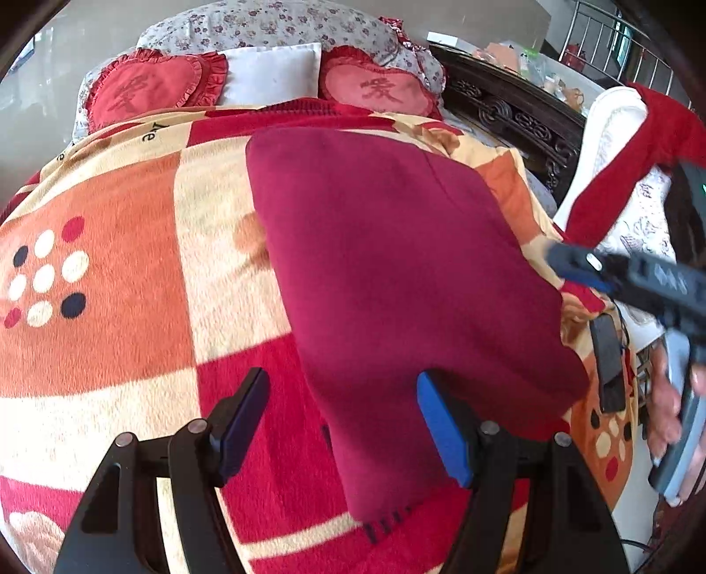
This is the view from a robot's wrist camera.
The vector from the white pillow near column 274, row 74 to the maroon garment near column 397, row 274 has a length of 695 mm.
Between the patterned blanket near column 110, row 274 and pixel column 406, row 319, the distance is 238 mm.
The camera sees the white pillow near column 274, row 74 at a depth of 492 mm.
Of the patterned blanket near column 110, row 274 and pixel column 328, row 237, the more distant from the viewpoint is the patterned blanket near column 110, row 274.
The maroon garment near column 397, row 274 appears at a camera distance of 139 mm.
Pixel column 406, row 319 sits 131 mm from the camera.
Pixel column 339, row 388 has a depth from the camera of 124 mm.
Between pixel column 328, row 237 and pixel column 111, row 315, the distance is 185 mm.
